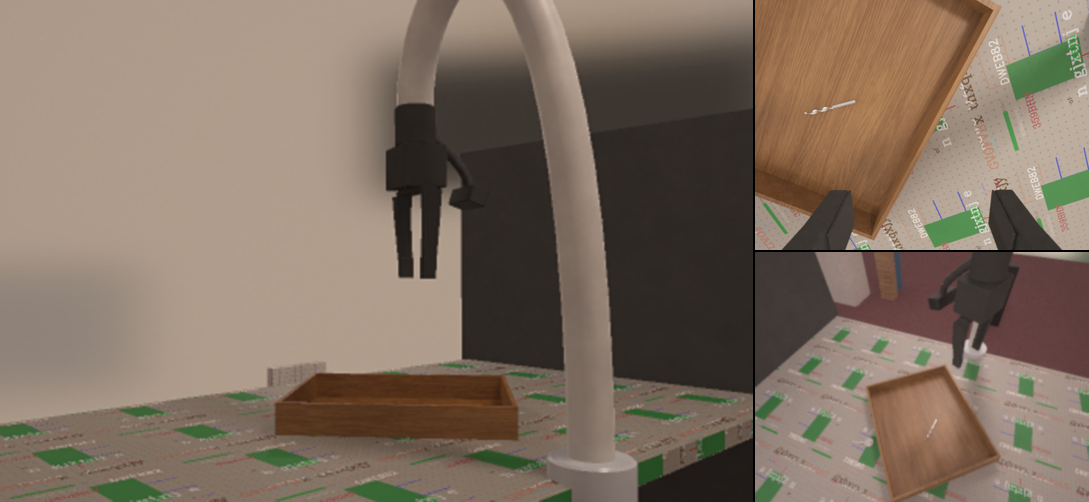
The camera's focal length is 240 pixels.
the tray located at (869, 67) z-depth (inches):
11
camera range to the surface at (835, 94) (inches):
12
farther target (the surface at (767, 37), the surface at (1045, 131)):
surface at (1045, 131)
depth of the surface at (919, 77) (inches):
11
